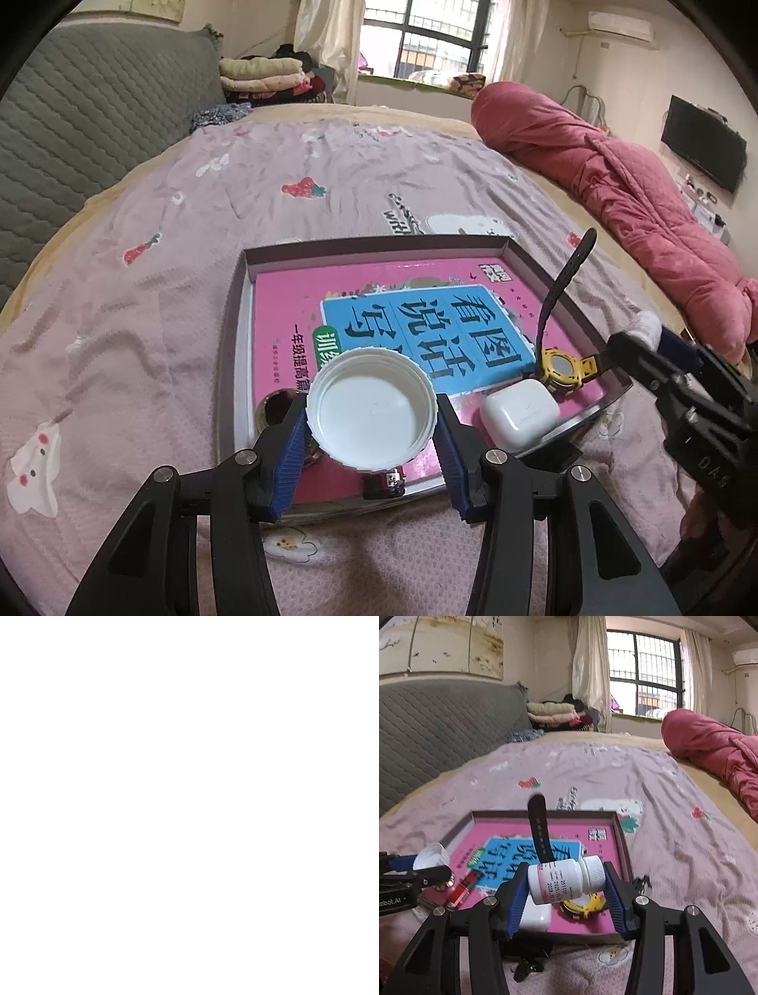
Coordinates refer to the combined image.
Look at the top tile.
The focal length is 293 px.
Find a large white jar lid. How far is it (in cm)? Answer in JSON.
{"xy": [371, 407], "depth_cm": 11.2}
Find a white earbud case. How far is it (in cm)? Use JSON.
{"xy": [519, 412], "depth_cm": 16.6}
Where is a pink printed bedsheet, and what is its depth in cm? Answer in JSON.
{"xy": [142, 285], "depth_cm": 22.9}
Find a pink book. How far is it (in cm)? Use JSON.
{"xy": [284, 313], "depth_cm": 23.7}
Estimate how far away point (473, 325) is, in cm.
24.8
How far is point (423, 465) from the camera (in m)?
0.161
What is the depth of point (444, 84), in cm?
213.9
